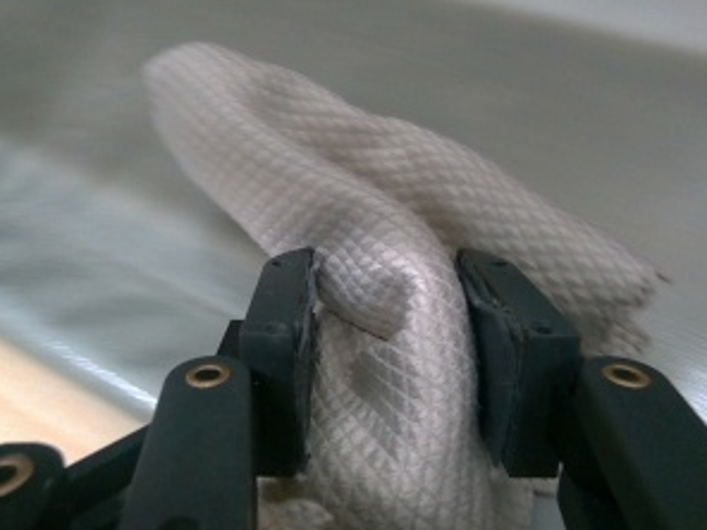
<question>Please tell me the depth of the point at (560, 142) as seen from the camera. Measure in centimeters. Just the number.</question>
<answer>16</answer>
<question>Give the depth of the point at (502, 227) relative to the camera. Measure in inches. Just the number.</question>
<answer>4</answer>
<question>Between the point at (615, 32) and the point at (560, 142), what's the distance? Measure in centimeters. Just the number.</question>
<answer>7</answer>
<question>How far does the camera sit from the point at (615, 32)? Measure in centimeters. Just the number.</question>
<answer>20</answer>
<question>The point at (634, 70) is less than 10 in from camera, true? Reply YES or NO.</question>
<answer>YES</answer>
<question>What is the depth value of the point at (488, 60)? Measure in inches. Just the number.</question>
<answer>8</answer>
